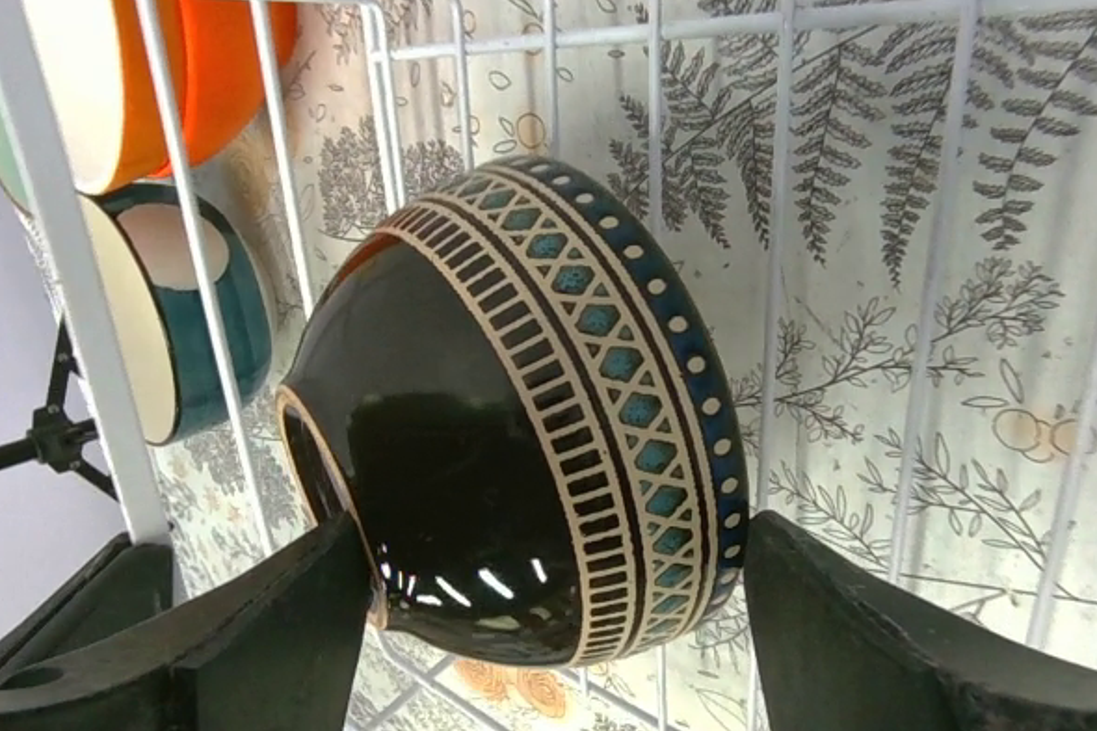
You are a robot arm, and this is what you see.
(1) The dark patterned bowl at (506, 412) width?
A) 4.6 inches
B) 2.6 inches
Solution: B) 2.6 inches
(2) From this vantage point, how far off is the dark patterned bowl at (506, 412)?
A) 5.0 inches
B) 1.2 inches
C) 10.3 inches
D) 2.4 inches
Solution: A) 5.0 inches
